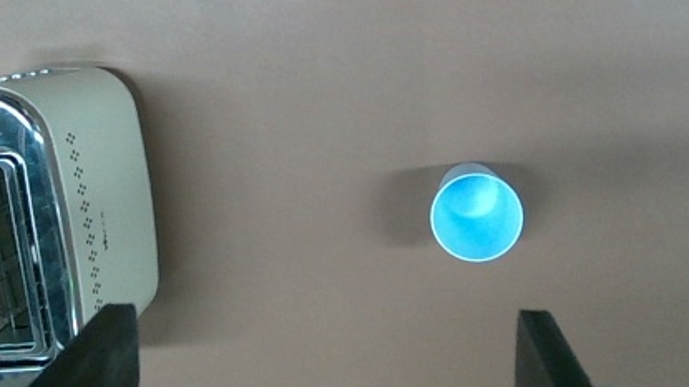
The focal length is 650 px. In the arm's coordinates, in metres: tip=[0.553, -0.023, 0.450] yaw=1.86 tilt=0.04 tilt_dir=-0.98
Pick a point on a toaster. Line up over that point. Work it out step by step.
Toaster: pixel (29, 156)
Going straight down, the gripper lands at: (379, 118)
Offset right in the image ≈ -0.240 m
Offset up in the image ≈ 0.000 m
Image right, in the arm's axes = (cos(yaw), sin(yaw)) = (cos(1.86), sin(1.86)) = (-0.285, 0.958)
Image up, in the arm's axes = (-sin(yaw), cos(yaw)) = (-0.958, -0.285)
Move = offset right × image right + offset up × image up = -0.240 × (-0.285, 0.958) + 0.000 × (-0.958, -0.285) = (0.068, -0.230) m
Target = tip + move = (0.553, -0.023) + (0.068, -0.230) = (0.621, -0.253) m
Length of the move = √(0.068² + (-0.230)²) = 0.240 m
Lined up before moving (within 0.02 m)? 0.240 ≥ 0.02, so no
